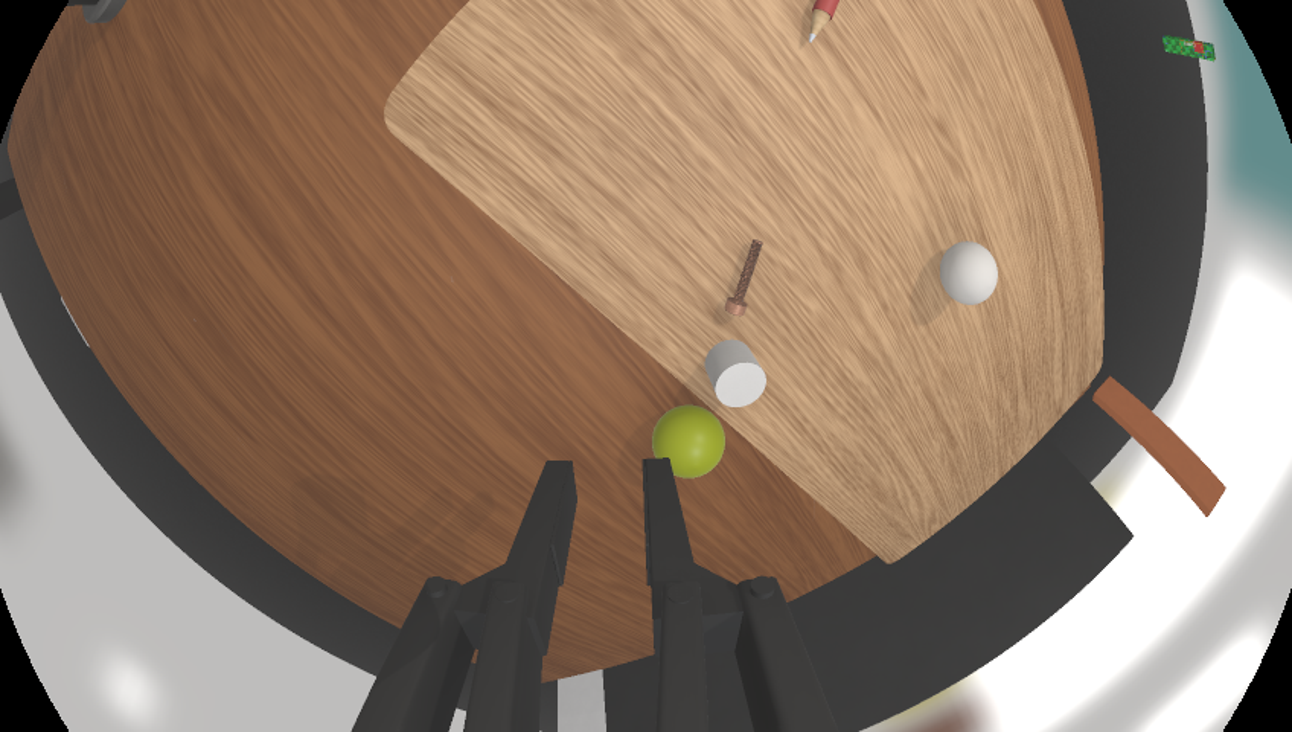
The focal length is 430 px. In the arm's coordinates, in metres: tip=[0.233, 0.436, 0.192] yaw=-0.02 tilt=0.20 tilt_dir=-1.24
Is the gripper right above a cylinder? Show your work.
Cylinder: at (735, 374)
Where the gripper would land: (602, 313)
Error right in the image ≈ 0.067 m
Error up in the image ≈ -0.028 m
Image right, in the arm's axes = (cos(yaw), sin(yaw)) = (cos(-0.02), sin(-0.02)) = (1.000, -0.020)
Image up, in the arm's axes = (-sin(yaw), cos(yaw)) = (0.020, 1.000)
Move = error right * image right + error up * image up = 0.067 * (1.000, -0.020) + (-0.028) * (0.020, 1.000) = (0.066, -0.029) m
Target = tip + move = (0.233, 0.436) + (0.066, -0.029) = (0.299, 0.407) m
Length of the move = sqrt(0.066^2 + (-0.029)^2) = 0.072 m
Lined up (within 0.02 m)? 0.072 >= 0.02, so no
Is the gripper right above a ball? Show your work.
Ball: at (689, 441)
Where the gripper would land: (602, 313)
Error right in the image ≈ 0.041 m
Error up in the image ≈ -0.060 m
Image right, in the arm's axes = (cos(yaw), sin(yaw)) = (cos(-0.02), sin(-0.02)) = (1.000, -0.020)
Image up, in the arm's axes = (-sin(yaw), cos(yaw)) = (0.020, 1.000)
Move = error right * image right + error up * image up = 0.041 * (1.000, -0.020) + (-0.060) * (0.020, 1.000) = (0.040, -0.061) m
Target = tip + move = (0.233, 0.436) + (0.040, -0.061) = (0.273, 0.375) m
Length of the move = sqrt(0.040^2 + (-0.061)^2) = 0.073 m
Lined up (within 0.02 m)? 0.073 >= 0.02, so no
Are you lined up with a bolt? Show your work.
Bolt: at (744, 281)
Where the gripper would land: (602, 313)
Error right in the image ≈ 0.074 m
Error up in the image ≈ 0.016 m
Image right, in the arm's axes = (cos(yaw), sin(yaw)) = (cos(-0.02), sin(-0.02)) = (1.000, -0.020)
Image up, in the arm's axes = (-sin(yaw), cos(yaw)) = (0.020, 1.000)
Move = error right * image right + error up * image up = 0.074 * (1.000, -0.020) + 0.016 * (0.020, 1.000) = (0.074, 0.015) m
Target = tip + move = (0.233, 0.436) + (0.074, 0.015) = (0.307, 0.451) m
Length of the move = sqrt(0.074^2 + 0.015^2) = 0.076 m
Lined up (within 0.02 m)? 0.076 >= 0.02, so no
